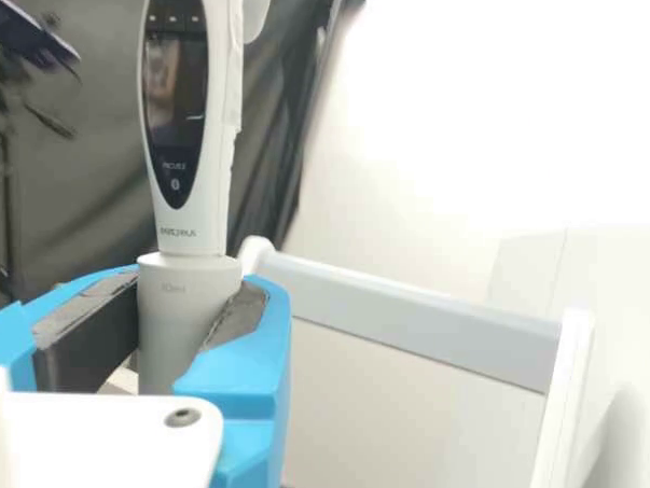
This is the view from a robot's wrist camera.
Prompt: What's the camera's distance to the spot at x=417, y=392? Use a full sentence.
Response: The distance from the camera to the spot at x=417, y=392 is 109.5 centimeters.

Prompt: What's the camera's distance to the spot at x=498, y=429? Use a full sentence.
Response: The distance from the camera to the spot at x=498, y=429 is 45.6 centimeters.

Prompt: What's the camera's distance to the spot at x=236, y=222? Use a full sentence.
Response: The distance from the camera to the spot at x=236, y=222 is 124.7 centimeters.

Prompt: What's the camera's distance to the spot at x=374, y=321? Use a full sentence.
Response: The distance from the camera to the spot at x=374, y=321 is 37.1 centimeters.

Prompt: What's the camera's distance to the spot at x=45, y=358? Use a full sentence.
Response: The distance from the camera to the spot at x=45, y=358 is 8.5 centimeters.

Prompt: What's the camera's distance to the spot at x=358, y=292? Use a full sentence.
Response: The distance from the camera to the spot at x=358, y=292 is 38.3 centimeters.

